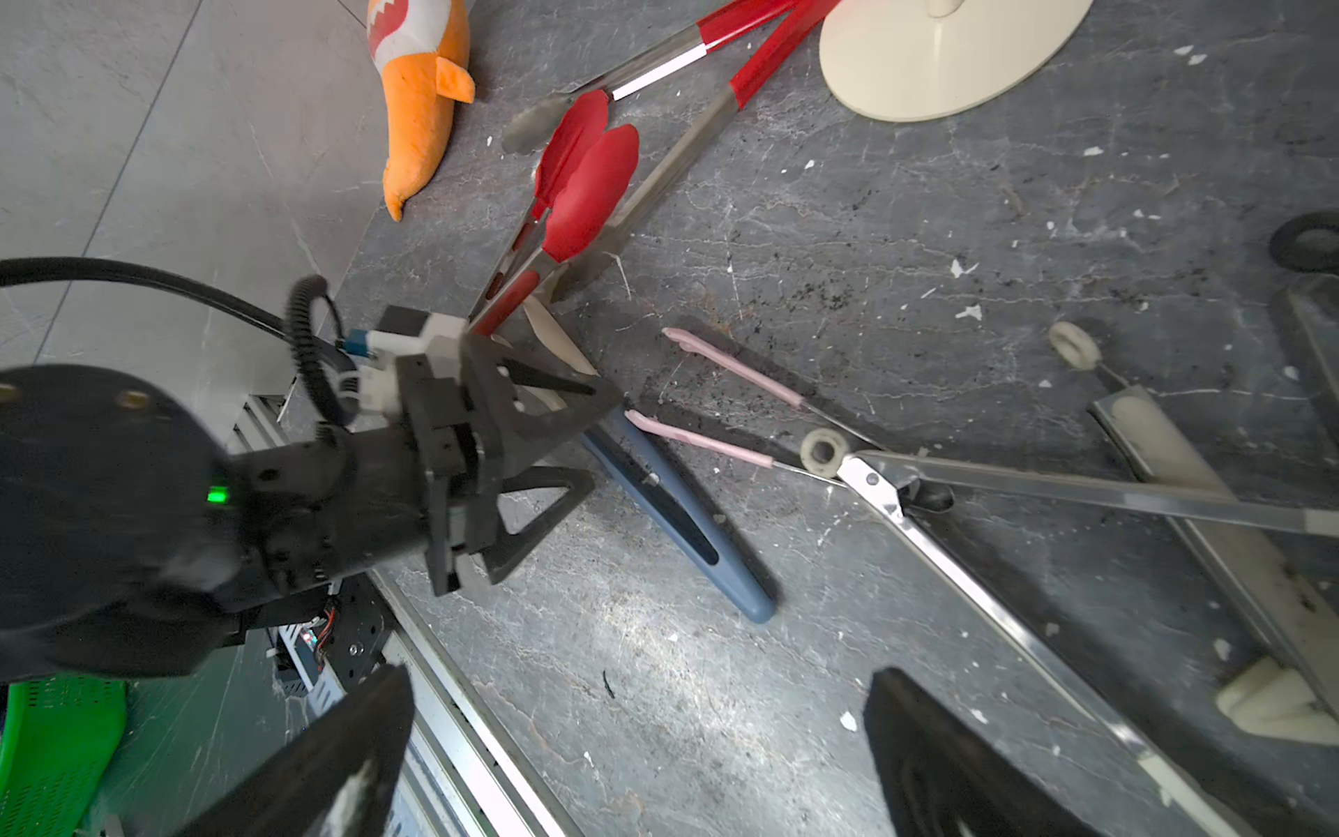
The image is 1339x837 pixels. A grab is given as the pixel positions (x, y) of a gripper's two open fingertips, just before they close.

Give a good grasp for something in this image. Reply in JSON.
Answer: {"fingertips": [[688, 368], [709, 327]]}

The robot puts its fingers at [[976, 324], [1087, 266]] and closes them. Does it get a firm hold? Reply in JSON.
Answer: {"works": false, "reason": "misses"}

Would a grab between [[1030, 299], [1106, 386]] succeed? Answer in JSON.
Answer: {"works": false, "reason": "slips"}

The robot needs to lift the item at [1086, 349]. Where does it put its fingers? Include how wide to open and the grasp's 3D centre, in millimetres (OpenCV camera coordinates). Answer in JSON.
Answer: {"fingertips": [[1034, 365], [1110, 326]], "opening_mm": 32, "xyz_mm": [197, -31, 216]}

